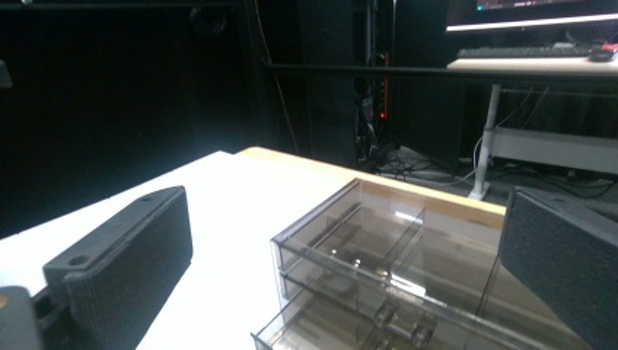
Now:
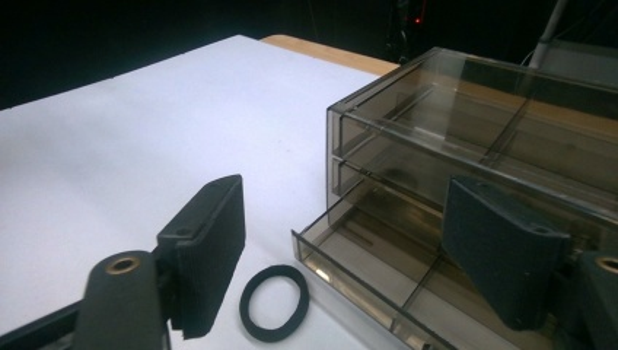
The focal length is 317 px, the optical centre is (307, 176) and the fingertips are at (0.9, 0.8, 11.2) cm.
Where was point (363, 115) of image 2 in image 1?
[294, 244]
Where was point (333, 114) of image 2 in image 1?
[274, 243]
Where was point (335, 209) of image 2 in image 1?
[287, 310]
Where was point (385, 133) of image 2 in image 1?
[309, 257]
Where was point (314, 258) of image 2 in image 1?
out of view
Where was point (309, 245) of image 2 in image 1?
[264, 345]
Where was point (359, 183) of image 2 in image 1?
[300, 291]
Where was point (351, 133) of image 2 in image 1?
[288, 255]
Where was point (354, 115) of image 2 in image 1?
[288, 244]
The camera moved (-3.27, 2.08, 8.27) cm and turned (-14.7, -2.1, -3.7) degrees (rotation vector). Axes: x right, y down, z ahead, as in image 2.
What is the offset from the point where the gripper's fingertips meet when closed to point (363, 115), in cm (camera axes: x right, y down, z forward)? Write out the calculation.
Match in image 1: (294, 244)
Lens distortion: small
Corrected for the turn = (294, 244) rotated by (14.7, 2.1, 3.7) degrees = (304, 161)
Disparity in x = 304 - 363 = -59 px
Pixels from centre = 304 - 307 = -3 px
Depth = (focal length * move right - pixels from centre * move ahead) / disparity = (317 * (-3.27) - (-3) * 8.27) / (-59) = (-1036.59 - (-24.81)) / (-59) = -1011.78 / (-59) = 17.1 cm
Right of the camera = (x - centre x) * depth / focal length = (363 - 307) * 17.1 / 317 = 3.0 cm
Down from the camera = (y - centre y) * depth / focal length = (115 - 176) * 17.1 / 317 = -3.3 cm
Offset = (right, down, depth) - fingertips = (3.0, -3.3, 17.1) - (0.9, 0.8, 11.2) = (2.1, -4.1, 5.9) cm
Between the fingers? no
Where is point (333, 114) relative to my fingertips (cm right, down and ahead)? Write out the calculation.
Match in image 1: (274, 243)
Lens distortion: small
Corrected for the turn = (274, 243) rotated by (14.7, 2.1, 3.7) degrees = (285, 159)
Disparity in x = 285 - 333 = -48 px
Pixels from centre = 285 - 307 = -22 px
Depth = (focal length * move right - pixels from centre * move ahead) / disparity = (317 * (-3.27) - (-22) * 8.27) / (-48) = (-1036.59 - (-181.94)) / (-48) = -854.65 / (-48) = 17.8 cm
Right of the camera = (x - centre x) * depth / focal length = (333 - 307) * 17.8 / 317 = 1.5 cm
Down from the camera = (y - centre y) * depth / focal length = (114 - 176) * 17.8 / 317 = -3.5 cm
Offset = (right, down, depth) - fingertips = (1.5, -3.5, 17.8) - (0.9, 0.8, 11.2) = (0.6, -4.3, 6.6) cm
Between the fingers? no
